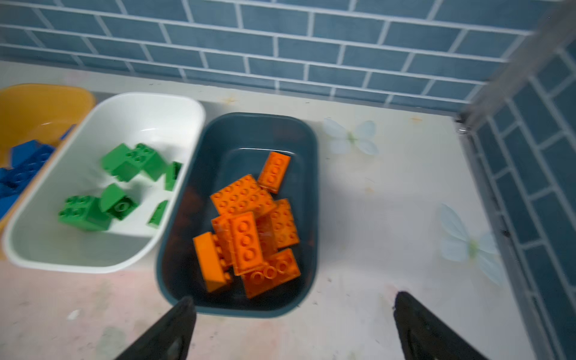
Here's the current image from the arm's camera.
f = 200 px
Input: Putting the green brick near (81, 214) and the blue brick near (333, 26) in a lunchbox without changing their sideways order in the image, on which side does the blue brick near (333, 26) end up: right or left?
Output: Right
Input: If you walked around to the far side and faced the camera, would the blue brick near (333, 26) be on your right or left relative to the green brick near (81, 214)?
Output: Left
